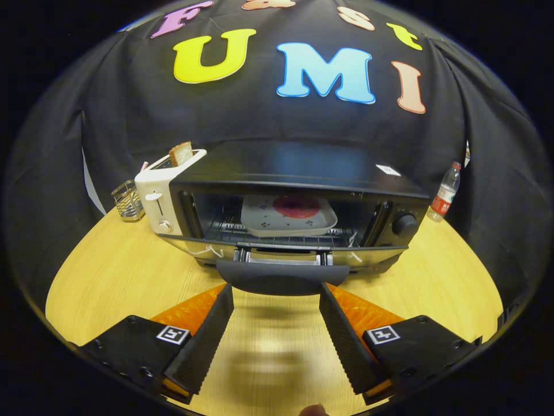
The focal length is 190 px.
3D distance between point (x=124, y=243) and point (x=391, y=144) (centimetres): 93.8
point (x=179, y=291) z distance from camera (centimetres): 22.0
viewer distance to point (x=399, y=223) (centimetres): 18.5
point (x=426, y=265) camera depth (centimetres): 28.8
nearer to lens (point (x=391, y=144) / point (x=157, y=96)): point (x=157, y=96)
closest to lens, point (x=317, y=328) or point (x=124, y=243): point (x=317, y=328)
